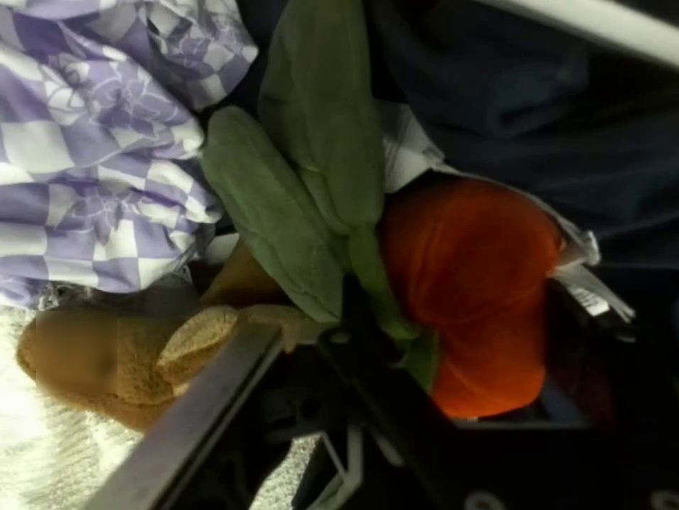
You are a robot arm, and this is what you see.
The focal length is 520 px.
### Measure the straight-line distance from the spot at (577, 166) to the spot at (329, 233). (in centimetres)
7.1 centimetres.

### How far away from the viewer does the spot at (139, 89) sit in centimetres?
15.8 centimetres.

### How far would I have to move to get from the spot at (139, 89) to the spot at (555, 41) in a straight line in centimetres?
11.6 centimetres.

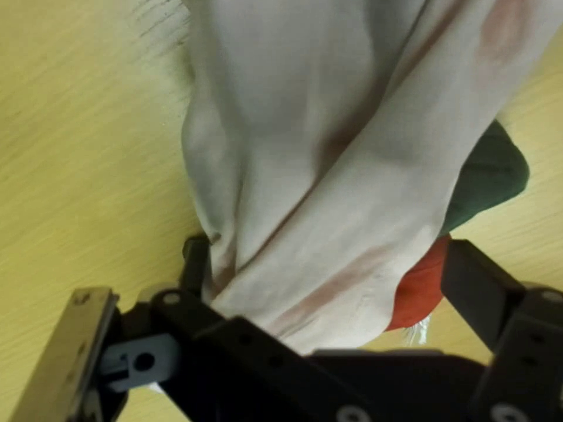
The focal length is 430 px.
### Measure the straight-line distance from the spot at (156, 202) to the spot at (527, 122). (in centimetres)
20.8 centimetres.

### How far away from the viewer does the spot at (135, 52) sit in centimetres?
20.1 centimetres.

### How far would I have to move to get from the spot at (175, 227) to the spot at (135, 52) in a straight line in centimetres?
10.4 centimetres.

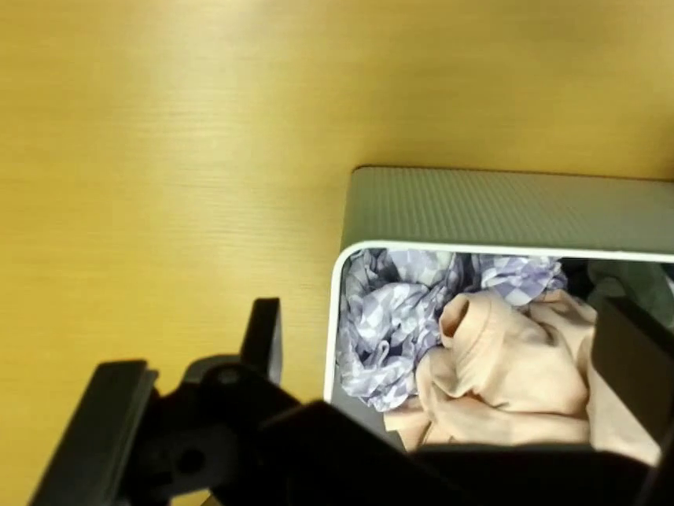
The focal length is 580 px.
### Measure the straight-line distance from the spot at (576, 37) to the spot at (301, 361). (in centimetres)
40.7 centimetres.

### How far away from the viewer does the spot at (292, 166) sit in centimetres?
51.6 centimetres.

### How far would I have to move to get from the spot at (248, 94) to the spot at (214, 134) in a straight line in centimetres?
4.8 centimetres.

